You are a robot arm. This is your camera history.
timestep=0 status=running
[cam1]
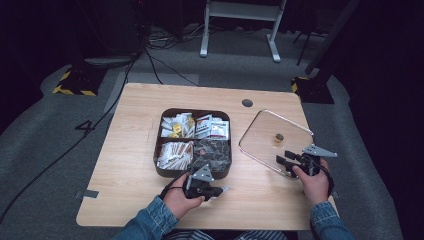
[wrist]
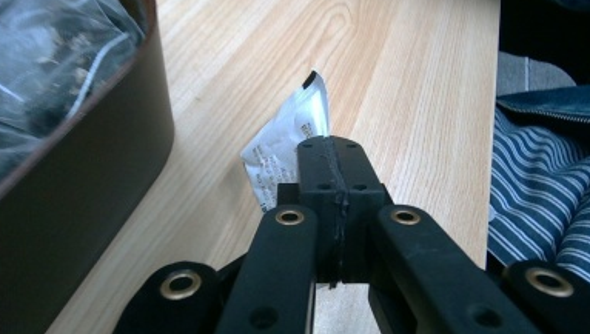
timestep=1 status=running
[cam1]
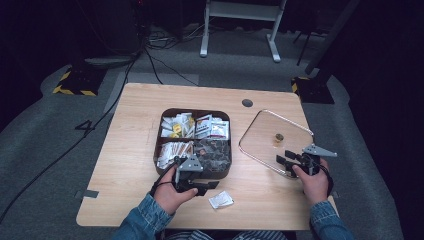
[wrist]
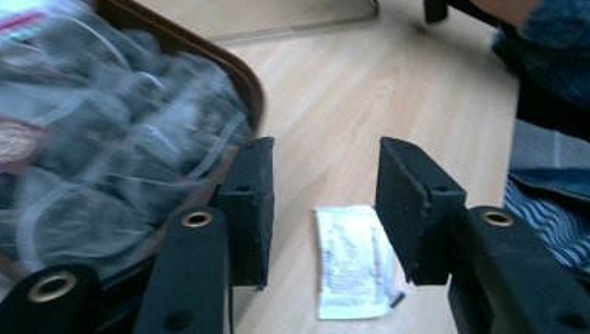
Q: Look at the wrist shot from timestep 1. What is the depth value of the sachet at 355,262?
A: 187 millimetres
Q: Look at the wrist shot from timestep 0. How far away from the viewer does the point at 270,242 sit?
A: 68 millimetres
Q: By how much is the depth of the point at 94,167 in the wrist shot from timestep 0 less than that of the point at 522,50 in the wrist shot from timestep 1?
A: 227 millimetres
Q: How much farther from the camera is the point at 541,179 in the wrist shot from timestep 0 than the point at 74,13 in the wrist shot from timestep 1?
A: 38 millimetres
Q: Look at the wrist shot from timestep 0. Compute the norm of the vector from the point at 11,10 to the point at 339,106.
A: 140 millimetres
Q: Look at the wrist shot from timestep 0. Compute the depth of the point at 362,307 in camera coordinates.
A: 136 millimetres
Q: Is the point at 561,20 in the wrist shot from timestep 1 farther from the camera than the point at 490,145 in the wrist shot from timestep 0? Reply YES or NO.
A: YES
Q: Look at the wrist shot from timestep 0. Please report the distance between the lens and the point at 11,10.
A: 107 millimetres
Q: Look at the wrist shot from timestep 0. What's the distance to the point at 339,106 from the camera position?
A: 188 millimetres
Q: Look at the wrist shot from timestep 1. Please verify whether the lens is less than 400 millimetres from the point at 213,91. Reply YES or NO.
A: YES
